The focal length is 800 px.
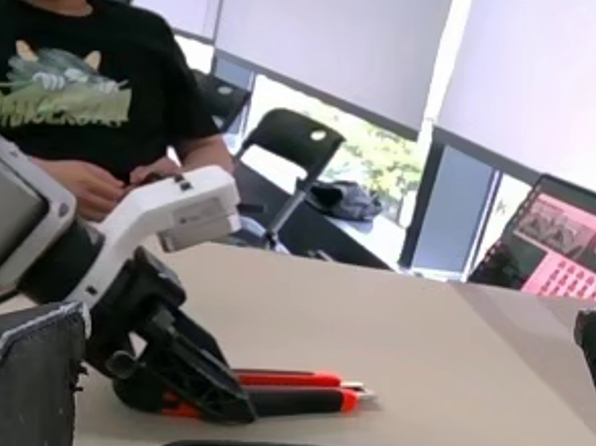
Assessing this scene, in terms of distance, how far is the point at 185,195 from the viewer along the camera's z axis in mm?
386

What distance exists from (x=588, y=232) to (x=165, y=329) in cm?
79.2

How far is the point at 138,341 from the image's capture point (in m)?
0.388

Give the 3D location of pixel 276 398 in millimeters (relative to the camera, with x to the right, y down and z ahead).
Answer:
(-11, 97, 434)

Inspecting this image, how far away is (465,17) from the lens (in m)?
1.536

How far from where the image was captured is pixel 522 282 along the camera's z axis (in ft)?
3.710

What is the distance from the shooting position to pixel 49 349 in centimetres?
8.6

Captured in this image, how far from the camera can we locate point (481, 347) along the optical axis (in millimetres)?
627

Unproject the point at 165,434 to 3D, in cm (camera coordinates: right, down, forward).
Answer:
(-6.6, 10.6, 39.0)

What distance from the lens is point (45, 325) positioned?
8.7 cm

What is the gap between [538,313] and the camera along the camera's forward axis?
75.7 centimetres

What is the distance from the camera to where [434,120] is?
157.7cm

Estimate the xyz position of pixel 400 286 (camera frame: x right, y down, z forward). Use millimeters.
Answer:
(94, 59, 733)
